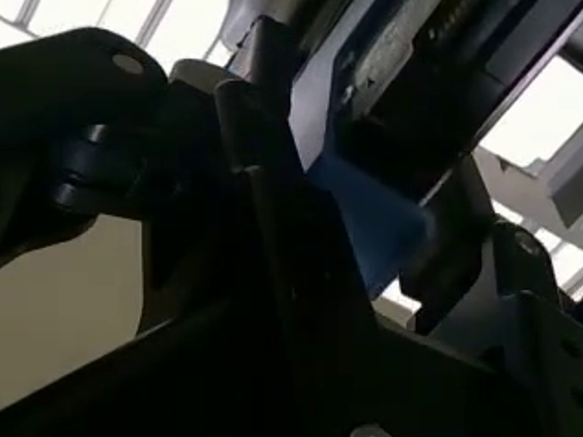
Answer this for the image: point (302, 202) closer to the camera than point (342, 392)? No
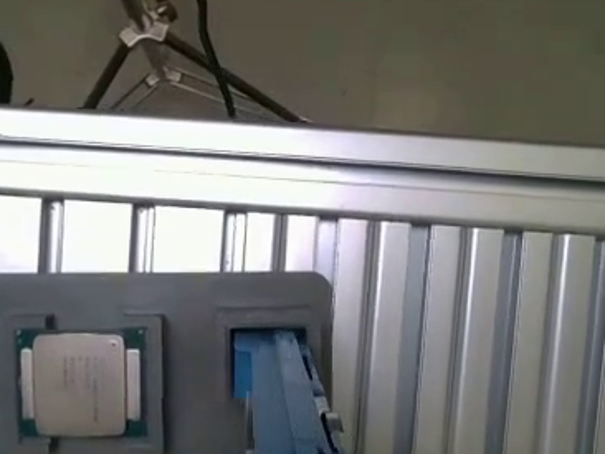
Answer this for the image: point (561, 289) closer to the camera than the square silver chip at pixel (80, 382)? No
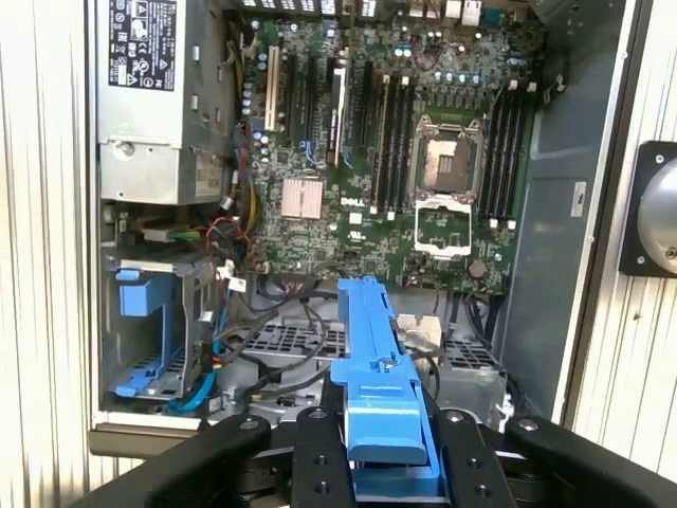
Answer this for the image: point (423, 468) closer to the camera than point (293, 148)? Yes
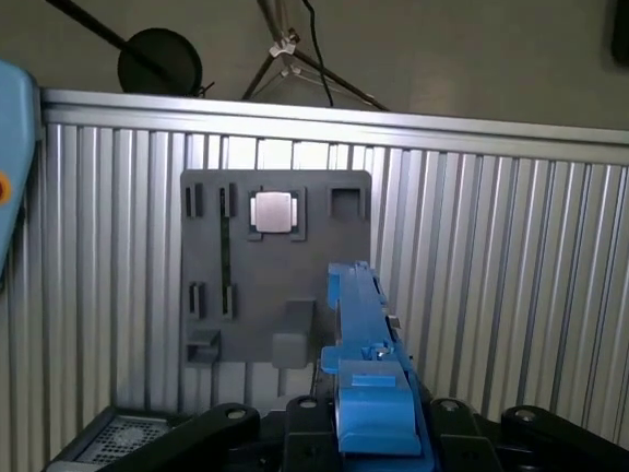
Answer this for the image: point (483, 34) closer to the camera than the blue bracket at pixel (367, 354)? No
